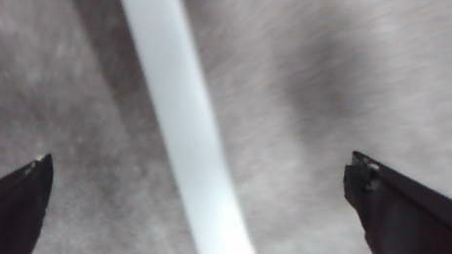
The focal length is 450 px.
You point straight at the handle after moving 12 mm left and 11 mm up.
